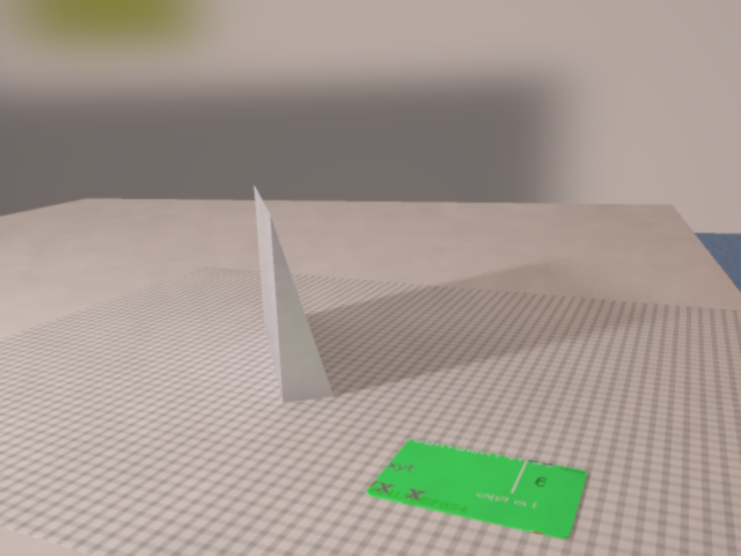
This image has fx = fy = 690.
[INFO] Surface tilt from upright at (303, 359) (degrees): 0
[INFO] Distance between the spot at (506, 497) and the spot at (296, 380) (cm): 14.6
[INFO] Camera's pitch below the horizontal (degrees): 14
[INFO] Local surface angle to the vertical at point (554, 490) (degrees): 90
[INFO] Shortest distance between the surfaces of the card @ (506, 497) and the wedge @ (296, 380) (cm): 7.0
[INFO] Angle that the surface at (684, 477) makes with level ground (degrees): 0
